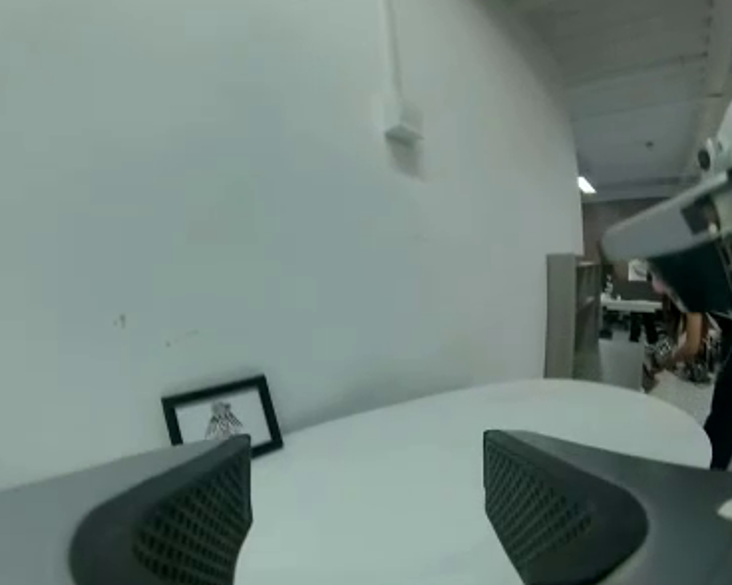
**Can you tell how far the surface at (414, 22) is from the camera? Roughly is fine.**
0.66 meters

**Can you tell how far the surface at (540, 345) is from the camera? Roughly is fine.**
1.26 meters

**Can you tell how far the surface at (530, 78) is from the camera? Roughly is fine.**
1.27 meters

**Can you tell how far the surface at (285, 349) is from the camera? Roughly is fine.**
0.47 meters

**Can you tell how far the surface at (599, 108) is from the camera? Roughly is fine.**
2.31 meters

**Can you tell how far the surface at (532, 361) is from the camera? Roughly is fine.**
1.20 meters

